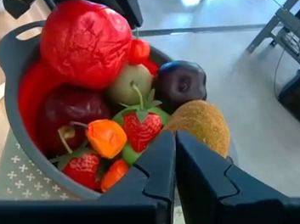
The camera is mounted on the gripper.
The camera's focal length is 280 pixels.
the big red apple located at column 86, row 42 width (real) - 7.6 centimeters
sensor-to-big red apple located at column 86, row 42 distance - 22.4 centimeters
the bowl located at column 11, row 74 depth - 21.7 centimeters
